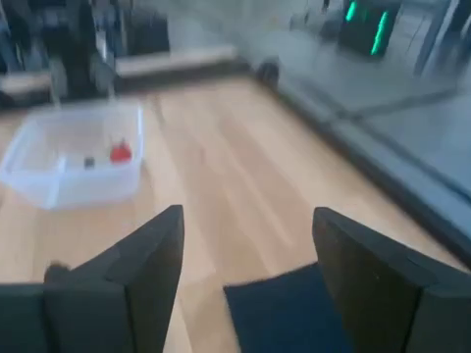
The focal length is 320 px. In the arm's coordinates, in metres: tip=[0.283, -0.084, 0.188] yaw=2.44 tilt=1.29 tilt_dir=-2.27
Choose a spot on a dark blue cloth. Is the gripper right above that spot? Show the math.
Dark blue cloth: at (285, 315)
Where the gripper would land: below the image
Offset right in the image ≈ 0.045 m
Offset up in the image ≈ 0.067 m
Image right, in the arm's axes = (cos(yaw), sin(yaw)) = (cos(2.44), sin(2.44)) = (-0.764, 0.645)
Image up, in the arm's axes = (-sin(yaw), cos(yaw)) = (-0.645, -0.764)
Move = offset right × image right + offset up × image up = 0.045 × (-0.764, 0.645) + 0.067 × (-0.645, -0.764) = (-0.078, -0.022) m
Target = tip + move = (0.283, -0.084) + (-0.078, -0.022) = (0.205, -0.106) m
Length of the move = √((-0.078)² + (-0.022)²) = 0.081 m
Lined up (within 0.02 m)? 0.081 ≥ 0.02, so no
